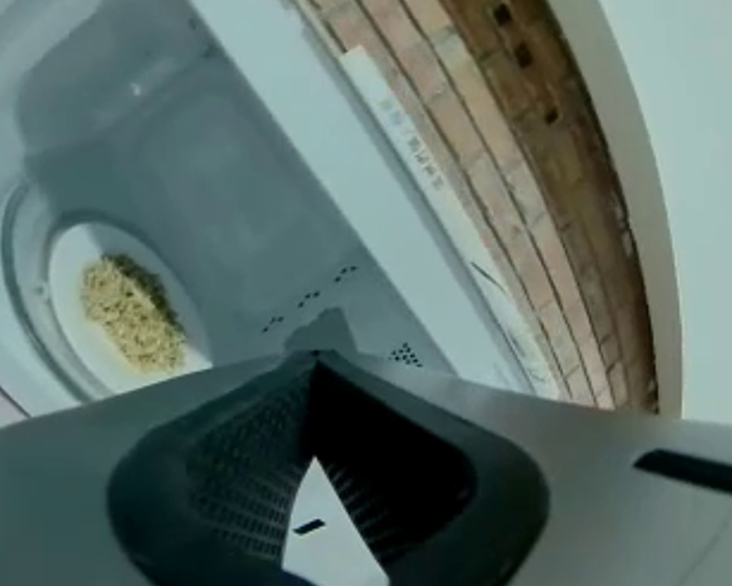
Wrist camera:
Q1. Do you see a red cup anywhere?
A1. No.

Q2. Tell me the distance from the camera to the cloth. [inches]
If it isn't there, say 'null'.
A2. null

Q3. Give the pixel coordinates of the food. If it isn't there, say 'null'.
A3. (x=129, y=310)

